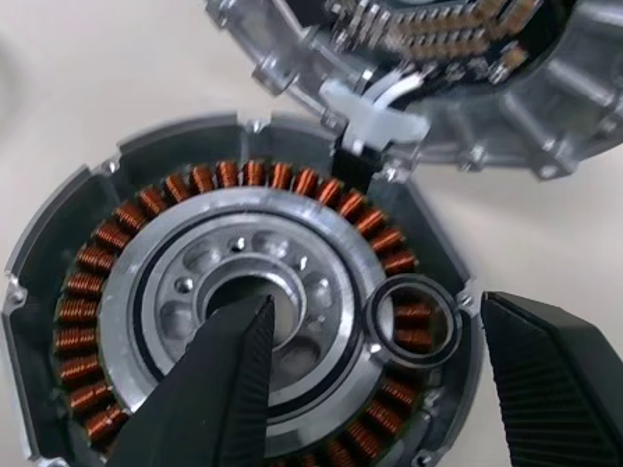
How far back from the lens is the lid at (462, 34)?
0.096 m
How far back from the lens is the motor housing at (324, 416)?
0.103 m
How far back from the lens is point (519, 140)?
0.103 m
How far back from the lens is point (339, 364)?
0.108 m
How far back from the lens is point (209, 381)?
0.077 m
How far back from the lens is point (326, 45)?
0.112 m
